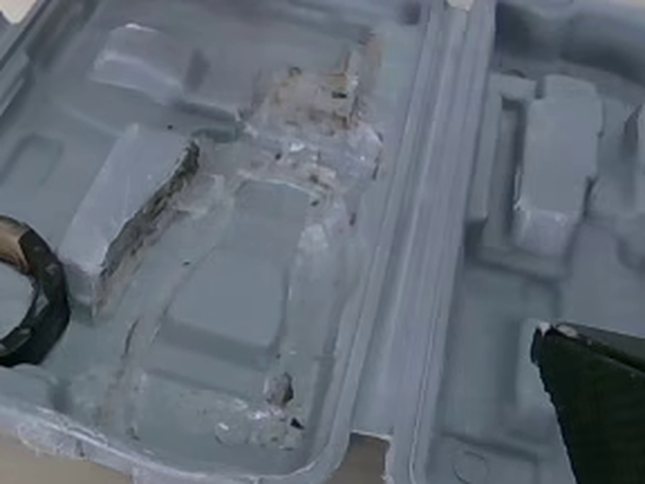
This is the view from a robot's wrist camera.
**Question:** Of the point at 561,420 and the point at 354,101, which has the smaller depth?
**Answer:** point at 561,420

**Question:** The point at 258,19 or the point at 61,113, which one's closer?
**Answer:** point at 61,113

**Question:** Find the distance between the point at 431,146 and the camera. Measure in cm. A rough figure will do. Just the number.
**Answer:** 25

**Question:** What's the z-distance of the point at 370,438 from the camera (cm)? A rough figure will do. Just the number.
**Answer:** 19

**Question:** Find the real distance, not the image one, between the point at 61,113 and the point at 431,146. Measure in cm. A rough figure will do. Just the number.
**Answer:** 10

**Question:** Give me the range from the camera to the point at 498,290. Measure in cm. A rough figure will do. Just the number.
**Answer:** 22

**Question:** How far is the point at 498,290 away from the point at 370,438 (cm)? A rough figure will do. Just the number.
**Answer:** 5

